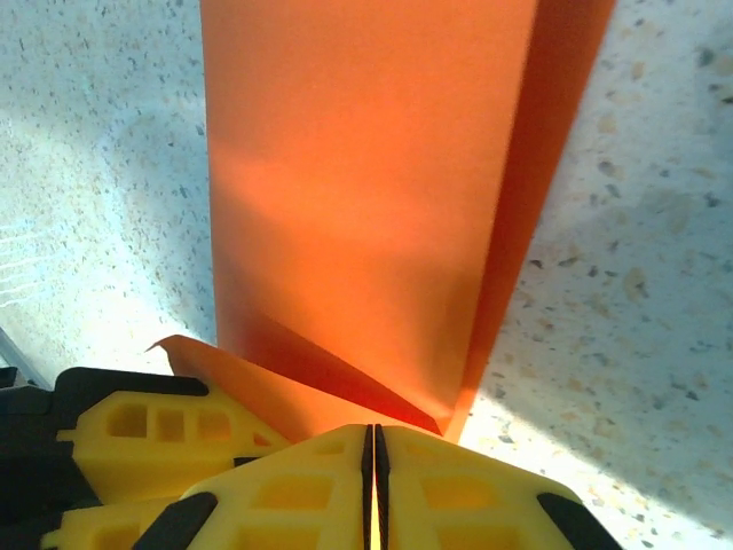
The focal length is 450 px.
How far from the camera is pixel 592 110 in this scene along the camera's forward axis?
0.070m

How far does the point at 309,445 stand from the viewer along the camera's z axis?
0.078 metres

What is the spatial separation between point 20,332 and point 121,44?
0.423 meters

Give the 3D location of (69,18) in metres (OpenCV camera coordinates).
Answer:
(-0.115, -0.100, 0.170)

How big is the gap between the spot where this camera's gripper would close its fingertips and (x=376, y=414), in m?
0.028

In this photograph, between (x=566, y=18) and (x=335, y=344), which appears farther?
(x=335, y=344)

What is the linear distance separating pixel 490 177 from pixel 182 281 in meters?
0.138

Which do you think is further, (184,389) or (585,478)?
(184,389)

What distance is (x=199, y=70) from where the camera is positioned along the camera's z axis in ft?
0.423

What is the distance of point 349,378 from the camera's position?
12.4 cm

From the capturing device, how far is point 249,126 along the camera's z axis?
117 mm

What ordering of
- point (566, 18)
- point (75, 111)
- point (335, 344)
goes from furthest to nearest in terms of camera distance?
point (75, 111)
point (335, 344)
point (566, 18)

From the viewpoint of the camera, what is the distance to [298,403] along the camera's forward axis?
0.433 feet

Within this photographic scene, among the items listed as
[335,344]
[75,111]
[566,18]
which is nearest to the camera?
[566,18]

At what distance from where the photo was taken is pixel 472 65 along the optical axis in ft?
0.253

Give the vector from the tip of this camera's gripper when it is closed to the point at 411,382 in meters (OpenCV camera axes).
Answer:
(0.009, -0.009, 0.017)

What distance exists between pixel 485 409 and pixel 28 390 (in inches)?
4.45

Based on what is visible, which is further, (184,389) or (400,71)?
(184,389)

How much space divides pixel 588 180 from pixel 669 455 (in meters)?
0.051

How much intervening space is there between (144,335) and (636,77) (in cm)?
22.8

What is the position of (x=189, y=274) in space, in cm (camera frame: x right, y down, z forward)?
(-6.9, -0.2, 17.2)

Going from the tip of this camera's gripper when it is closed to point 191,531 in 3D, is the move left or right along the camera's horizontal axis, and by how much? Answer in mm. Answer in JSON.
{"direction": "left", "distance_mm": 23}

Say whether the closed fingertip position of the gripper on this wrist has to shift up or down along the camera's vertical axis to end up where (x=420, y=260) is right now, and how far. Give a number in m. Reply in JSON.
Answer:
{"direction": "up", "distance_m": 0.039}

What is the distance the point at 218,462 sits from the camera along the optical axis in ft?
0.399

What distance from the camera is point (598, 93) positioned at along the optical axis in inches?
2.69

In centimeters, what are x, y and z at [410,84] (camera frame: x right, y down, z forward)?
(0.8, -3.7, 8.5)
